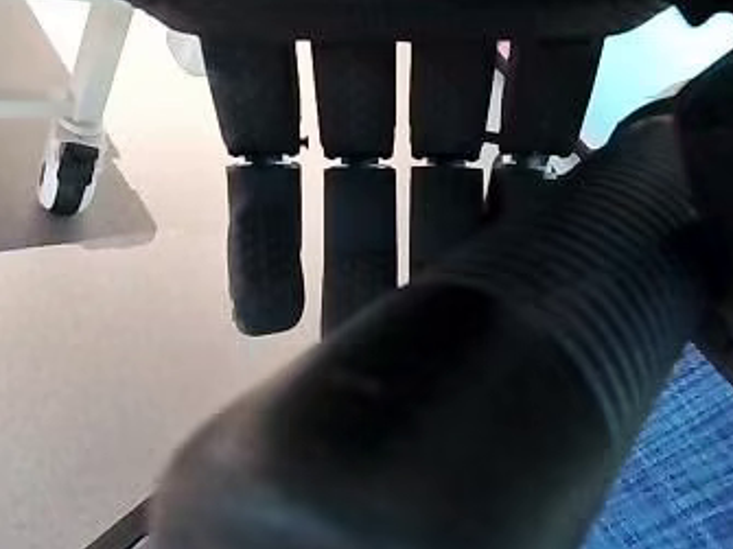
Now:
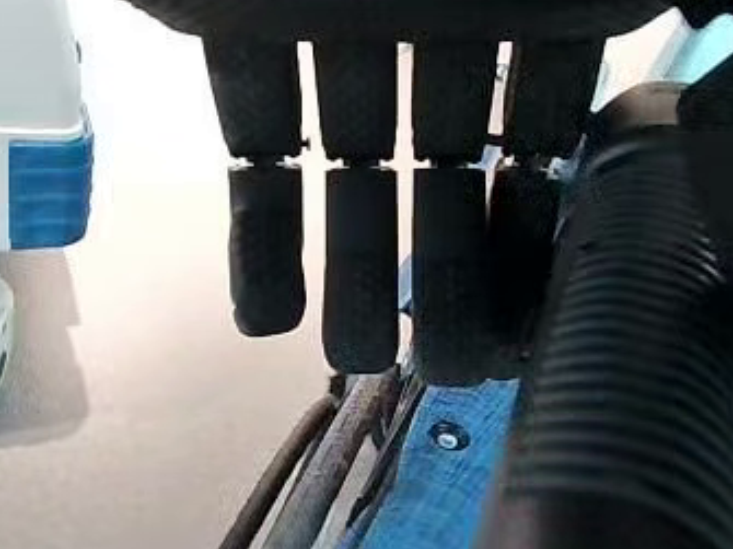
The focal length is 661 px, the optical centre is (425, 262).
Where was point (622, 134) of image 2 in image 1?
on the gripper
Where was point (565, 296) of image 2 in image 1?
on the gripper
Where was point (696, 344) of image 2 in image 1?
on the gripper
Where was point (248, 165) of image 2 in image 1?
on the gripper
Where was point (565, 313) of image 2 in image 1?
on the gripper
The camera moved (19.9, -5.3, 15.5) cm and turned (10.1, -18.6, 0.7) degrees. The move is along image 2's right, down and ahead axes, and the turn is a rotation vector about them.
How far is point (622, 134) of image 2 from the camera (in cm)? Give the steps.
Same point in image 1: it moves with the camera, so can't triangulate
Depth ≈ 8.5 cm
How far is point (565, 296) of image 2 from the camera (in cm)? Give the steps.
Same point in image 1: it moves with the camera, so can't triangulate
Depth ≈ 6.8 cm
